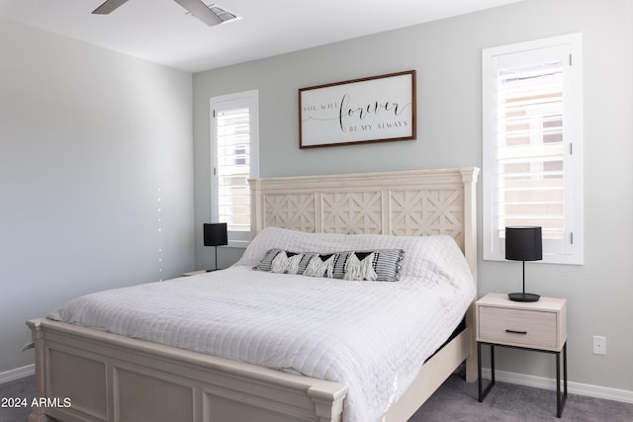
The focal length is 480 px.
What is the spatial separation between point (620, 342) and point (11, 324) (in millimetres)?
4248

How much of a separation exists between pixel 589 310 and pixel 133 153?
3927 millimetres

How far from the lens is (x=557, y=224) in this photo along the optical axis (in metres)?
3.22

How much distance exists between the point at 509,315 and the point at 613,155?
123 cm

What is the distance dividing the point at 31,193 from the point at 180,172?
1.54m

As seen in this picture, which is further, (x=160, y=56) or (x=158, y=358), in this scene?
(x=160, y=56)

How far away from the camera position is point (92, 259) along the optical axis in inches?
161

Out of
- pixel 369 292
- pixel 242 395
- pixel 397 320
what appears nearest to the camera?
pixel 242 395

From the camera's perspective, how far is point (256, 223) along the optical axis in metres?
4.54

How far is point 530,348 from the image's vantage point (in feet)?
9.47

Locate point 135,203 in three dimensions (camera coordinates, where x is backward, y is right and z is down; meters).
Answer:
(-4.46, -1.69, -0.07)

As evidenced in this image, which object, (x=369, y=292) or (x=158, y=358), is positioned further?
(x=369, y=292)

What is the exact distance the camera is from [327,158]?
4.25 meters

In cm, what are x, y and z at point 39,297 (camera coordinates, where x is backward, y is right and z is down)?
(-372, -215, 68)

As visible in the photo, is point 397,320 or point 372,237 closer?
point 397,320

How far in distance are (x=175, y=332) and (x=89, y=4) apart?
2.43 metres

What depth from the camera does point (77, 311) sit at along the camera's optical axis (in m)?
2.68

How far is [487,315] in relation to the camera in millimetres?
3020

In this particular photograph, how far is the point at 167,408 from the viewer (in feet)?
7.13

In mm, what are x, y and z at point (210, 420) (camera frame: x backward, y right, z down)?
(-2035, -451, 890)

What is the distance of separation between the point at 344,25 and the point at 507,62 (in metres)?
1.27

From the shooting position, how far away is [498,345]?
2980 millimetres

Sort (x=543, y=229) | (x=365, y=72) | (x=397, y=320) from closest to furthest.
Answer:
(x=397, y=320) < (x=543, y=229) < (x=365, y=72)
